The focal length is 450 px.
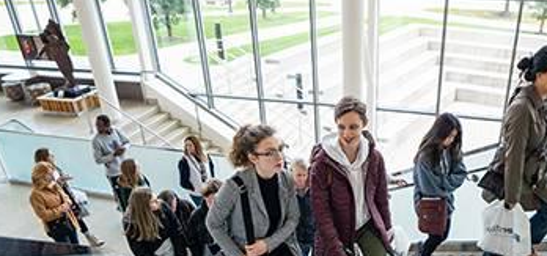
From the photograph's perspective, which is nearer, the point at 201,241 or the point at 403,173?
the point at 201,241

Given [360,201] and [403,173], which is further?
[403,173]

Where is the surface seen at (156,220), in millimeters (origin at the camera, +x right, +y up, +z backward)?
(-781, -648, -3253)

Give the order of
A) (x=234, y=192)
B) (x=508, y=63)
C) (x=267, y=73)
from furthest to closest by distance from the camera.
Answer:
1. (x=267, y=73)
2. (x=508, y=63)
3. (x=234, y=192)

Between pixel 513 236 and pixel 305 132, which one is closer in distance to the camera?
pixel 513 236

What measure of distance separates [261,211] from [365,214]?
0.54 meters

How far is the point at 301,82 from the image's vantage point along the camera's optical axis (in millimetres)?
10347

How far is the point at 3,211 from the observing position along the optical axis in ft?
25.0

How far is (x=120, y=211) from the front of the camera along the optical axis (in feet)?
22.0

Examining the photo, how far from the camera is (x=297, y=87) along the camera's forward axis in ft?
34.3

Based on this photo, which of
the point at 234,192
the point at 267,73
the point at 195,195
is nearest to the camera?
the point at 234,192

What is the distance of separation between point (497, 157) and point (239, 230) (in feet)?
5.13

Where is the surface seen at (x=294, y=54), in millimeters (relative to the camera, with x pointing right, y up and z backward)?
(532, 1629, -10298)

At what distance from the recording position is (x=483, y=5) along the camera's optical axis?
308 inches

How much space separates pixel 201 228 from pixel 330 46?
302 inches

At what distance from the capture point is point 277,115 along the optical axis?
1123 centimetres

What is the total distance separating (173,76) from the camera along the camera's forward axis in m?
12.4

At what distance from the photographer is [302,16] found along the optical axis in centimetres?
980

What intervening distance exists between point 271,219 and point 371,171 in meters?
0.57

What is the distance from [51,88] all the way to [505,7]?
1134cm

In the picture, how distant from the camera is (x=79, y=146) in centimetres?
729

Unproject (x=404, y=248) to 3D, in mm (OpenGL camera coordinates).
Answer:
(873, -805, -2834)

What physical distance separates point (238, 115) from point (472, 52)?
5801 mm
